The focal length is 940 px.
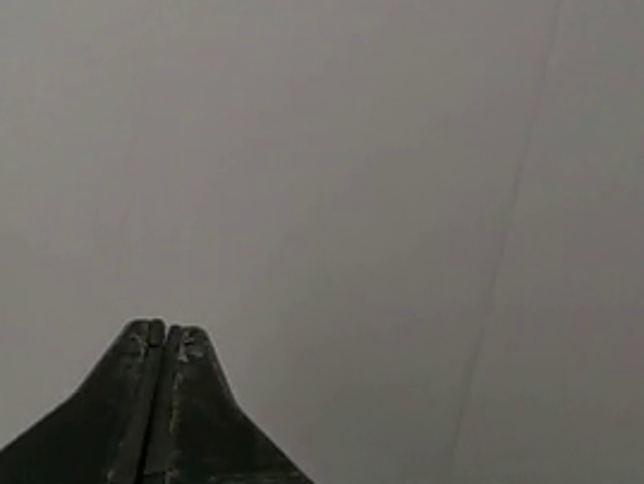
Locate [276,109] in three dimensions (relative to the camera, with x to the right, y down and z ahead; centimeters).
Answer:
(-0.8, -2.4, 16.8)

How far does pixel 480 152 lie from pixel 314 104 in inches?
1.25

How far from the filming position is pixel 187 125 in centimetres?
18.0

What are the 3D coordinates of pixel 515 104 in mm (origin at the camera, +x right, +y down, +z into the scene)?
(28, -20, 144)

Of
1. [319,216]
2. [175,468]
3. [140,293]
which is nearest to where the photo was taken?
[175,468]

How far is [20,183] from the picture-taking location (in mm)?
208

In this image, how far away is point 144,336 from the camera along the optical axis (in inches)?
5.20

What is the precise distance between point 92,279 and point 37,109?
0.135ft

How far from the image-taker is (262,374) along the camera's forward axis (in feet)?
0.56

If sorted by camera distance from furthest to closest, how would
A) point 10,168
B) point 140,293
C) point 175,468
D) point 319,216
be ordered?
point 10,168 → point 140,293 → point 319,216 → point 175,468

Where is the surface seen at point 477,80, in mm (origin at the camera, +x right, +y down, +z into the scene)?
(23, -25, 147)

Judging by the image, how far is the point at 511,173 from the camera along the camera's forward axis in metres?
0.14

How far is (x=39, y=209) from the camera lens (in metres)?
0.20

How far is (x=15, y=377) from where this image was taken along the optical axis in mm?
211

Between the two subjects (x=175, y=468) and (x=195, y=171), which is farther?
(x=195, y=171)

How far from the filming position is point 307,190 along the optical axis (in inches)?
6.48

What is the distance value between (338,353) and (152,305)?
0.04 meters

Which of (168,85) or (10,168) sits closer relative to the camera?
(168,85)

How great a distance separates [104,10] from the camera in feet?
0.63

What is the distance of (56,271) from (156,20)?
0.196 feet

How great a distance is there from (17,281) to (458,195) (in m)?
0.11

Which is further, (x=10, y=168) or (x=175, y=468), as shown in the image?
(x=10, y=168)
